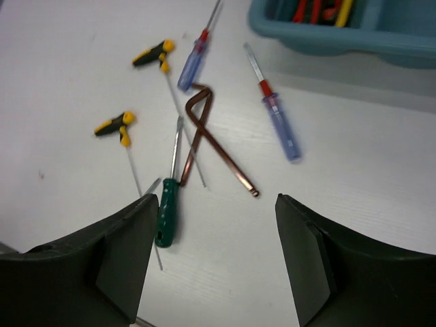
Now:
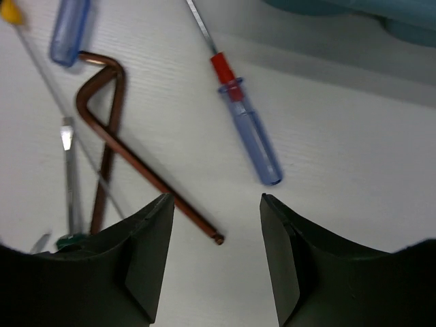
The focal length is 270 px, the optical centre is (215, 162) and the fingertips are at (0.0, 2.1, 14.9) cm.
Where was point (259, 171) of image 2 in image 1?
[284, 149]
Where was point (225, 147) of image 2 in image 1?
[265, 136]
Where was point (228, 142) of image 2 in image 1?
[268, 133]
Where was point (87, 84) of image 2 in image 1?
[192, 98]
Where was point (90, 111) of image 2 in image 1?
[192, 113]
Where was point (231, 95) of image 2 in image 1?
[269, 103]
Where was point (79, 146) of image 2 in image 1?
[184, 131]
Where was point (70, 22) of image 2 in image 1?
[189, 69]
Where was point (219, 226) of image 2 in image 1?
[258, 186]
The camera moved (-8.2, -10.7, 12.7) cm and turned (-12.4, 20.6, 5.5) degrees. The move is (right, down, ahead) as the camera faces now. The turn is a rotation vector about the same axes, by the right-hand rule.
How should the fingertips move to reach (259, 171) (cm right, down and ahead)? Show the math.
Match in image 1: (284, 149)
Lens distortion: small
With the camera's turn undone = (284, 149) rotated by (12.4, -20.6, -5.5) degrees = (181, 87)
Disparity in y = 87 − 171 = -84 px
Pixels from centre = 87 − 162 = -75 px
Depth = (focal length × move down − pixels from centre × move ahead) ÷ disparity = (270 × (-10.7) − (-75) × 12.7) ÷ (-84) = (-2889 − (-952.5)) ÷ (-84) = -1936.5 ÷ (-84) = 23.1 cm
Right of the camera = (x − centre x) × depth ÷ focal length = (259 − 215) × 23.1 ÷ 270 = 3.8 cm
Down from the camera = (y − centre y) × depth ÷ focal length = (171 − 162) × 23.1 ÷ 270 = 0.8 cm
Offset = (right, down, depth) − fingertips = (3.8, 0.8, 23.1) − (0.0, 2.1, 14.9) = (3.8, -1.3, 8.2) cm
Between the fingers? no
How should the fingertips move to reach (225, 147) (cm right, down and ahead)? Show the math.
Match in image 1: (265, 136)
Lens distortion: small
With the camera's turn undone = (265, 136) rotated by (12.4, -20.6, -5.5) degrees = (161, 74)
Disparity in y = 74 − 147 = -73 px
Pixels from centre = 74 − 162 = -88 px
Depth = (focal length × move down − pixels from centre × move ahead) ÷ disparity = (270 × (-10.7) − (-88) × 12.7) ÷ (-73) = (-2889 − (-1117.6)) ÷ (-73) = -1771.4 ÷ (-73) = 24.3 cm
Right of the camera = (x − centre x) × depth ÷ focal length = (225 − 215) × 24.3 ÷ 270 = 0.9 cm
Down from the camera = (y − centre y) × depth ÷ focal length = (147 − 162) × 24.3 ÷ 270 = -1.4 cm
Offset = (right, down, depth) − fingertips = (0.9, -1.4, 24.3) − (0.0, 2.1, 14.9) = (0.9, -3.5, 9.4) cm
Between the fingers? no
